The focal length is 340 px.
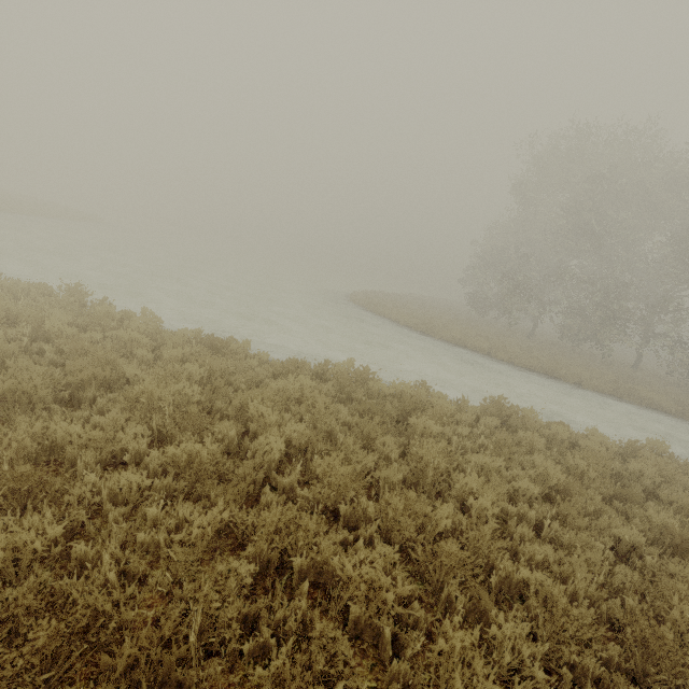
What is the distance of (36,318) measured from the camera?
23.3 ft

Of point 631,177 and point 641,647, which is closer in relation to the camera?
point 641,647

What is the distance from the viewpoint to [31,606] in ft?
7.99

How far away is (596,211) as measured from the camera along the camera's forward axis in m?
22.8

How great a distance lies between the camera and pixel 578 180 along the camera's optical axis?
24281 mm

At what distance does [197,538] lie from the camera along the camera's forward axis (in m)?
3.34

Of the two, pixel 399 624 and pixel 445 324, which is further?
pixel 445 324

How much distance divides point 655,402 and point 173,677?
21.6 meters

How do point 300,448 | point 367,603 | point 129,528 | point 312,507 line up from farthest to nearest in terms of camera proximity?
point 300,448, point 312,507, point 129,528, point 367,603

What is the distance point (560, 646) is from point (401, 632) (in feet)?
5.12

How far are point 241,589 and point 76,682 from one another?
1326 mm

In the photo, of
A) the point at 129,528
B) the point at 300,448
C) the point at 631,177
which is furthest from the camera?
the point at 631,177

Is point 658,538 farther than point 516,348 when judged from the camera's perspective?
No

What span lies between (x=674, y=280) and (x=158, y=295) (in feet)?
92.9

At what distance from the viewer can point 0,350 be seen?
225 inches

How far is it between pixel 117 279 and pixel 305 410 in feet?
46.1

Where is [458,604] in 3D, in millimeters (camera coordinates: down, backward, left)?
(2712, -3594, -1185)

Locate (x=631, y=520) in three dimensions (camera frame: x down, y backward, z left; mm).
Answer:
(3064, -5996, -4994)

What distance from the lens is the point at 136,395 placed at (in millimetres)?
5332

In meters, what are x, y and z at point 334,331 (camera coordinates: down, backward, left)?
(-0.64, -16.34, 0.49)

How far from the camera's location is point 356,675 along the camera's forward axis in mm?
2947

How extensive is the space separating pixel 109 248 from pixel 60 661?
2670 cm

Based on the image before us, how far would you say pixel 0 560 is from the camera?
2.68 m
